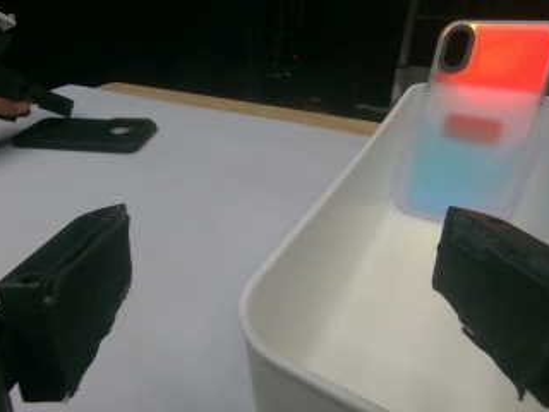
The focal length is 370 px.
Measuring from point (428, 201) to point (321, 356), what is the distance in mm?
165

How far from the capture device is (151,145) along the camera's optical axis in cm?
42.6

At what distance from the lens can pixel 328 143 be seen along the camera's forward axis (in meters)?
0.434

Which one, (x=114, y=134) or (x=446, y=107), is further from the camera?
(x=114, y=134)

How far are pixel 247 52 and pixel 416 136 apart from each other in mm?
1297

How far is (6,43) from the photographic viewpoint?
15.19 inches

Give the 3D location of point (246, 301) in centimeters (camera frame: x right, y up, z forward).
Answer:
(-0.9, -3.0, 11.8)

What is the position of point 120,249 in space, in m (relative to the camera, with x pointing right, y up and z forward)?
(-0.035, -0.010, 0.084)

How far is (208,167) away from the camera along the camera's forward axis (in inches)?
15.04

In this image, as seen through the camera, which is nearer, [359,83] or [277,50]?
[359,83]

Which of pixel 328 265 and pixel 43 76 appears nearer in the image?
pixel 328 265

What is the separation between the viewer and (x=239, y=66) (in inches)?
59.39

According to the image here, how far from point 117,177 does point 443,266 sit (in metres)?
0.337

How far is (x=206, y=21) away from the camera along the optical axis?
1.412m

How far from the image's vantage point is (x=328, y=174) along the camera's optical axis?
14.67 inches

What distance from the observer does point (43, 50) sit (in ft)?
3.915

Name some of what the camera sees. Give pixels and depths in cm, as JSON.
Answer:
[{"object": "black phone case", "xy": [88, 134], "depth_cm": 42.6}, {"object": "long white tray", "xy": [311, 232], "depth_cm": 15.9}, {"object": "translucent orange-to-teal phone case", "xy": [482, 121], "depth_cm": 28.3}]

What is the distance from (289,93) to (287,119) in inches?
60.11
